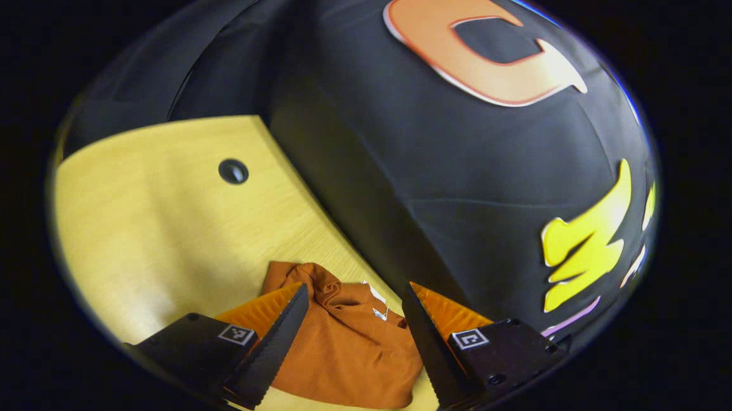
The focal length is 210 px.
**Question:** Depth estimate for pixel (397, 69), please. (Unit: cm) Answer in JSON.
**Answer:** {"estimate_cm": 22.9}

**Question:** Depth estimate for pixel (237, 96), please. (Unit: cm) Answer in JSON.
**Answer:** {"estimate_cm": 35.1}

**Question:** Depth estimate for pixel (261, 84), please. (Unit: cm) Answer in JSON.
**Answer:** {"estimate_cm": 30.9}

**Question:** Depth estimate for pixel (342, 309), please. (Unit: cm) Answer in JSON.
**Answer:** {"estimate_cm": 31.7}

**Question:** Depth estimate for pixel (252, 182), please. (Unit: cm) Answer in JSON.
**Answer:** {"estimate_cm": 36.4}

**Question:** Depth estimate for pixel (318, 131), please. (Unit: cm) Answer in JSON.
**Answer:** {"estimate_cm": 31.9}

